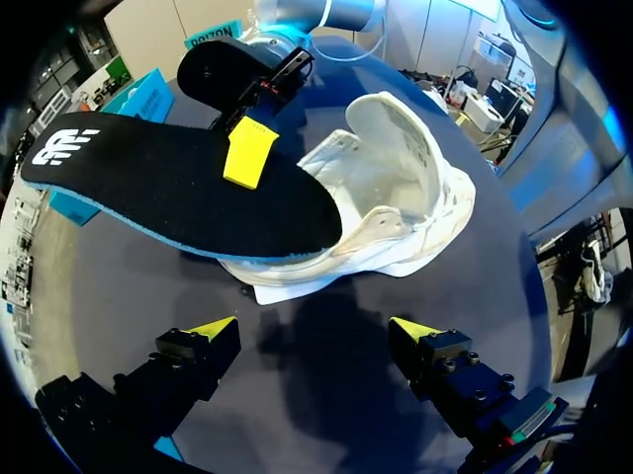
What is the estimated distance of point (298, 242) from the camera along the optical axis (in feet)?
0.398

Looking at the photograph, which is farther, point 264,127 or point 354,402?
point 354,402

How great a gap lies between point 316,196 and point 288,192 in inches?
0.94

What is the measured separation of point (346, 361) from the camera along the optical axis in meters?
0.187

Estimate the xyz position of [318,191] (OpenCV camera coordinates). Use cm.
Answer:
(0.3, -3.7, 14.9)

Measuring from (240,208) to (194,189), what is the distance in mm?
27

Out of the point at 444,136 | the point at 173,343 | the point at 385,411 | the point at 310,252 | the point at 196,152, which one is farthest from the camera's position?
the point at 444,136

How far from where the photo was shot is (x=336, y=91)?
35.0cm

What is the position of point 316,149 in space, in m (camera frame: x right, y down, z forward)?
(0.001, -0.072, 0.151)

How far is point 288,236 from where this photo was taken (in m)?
0.118

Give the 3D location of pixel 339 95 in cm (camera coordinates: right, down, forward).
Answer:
(5.0, -29.5, 34.3)

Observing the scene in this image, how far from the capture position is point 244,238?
9.9cm

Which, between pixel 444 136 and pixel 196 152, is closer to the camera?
pixel 196 152

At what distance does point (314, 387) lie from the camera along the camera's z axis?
17.8 centimetres

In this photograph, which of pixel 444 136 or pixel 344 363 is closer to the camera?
pixel 344 363

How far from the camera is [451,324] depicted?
191 millimetres

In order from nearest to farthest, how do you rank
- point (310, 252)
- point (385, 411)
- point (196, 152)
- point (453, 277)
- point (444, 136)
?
point (196, 152) → point (310, 252) → point (385, 411) → point (453, 277) → point (444, 136)

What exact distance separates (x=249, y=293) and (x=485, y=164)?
44.0 cm

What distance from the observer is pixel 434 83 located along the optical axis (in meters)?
1.599

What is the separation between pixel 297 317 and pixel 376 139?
180 millimetres

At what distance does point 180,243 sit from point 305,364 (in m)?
0.175

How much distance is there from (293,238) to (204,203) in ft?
0.175

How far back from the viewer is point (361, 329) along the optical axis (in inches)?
7.83
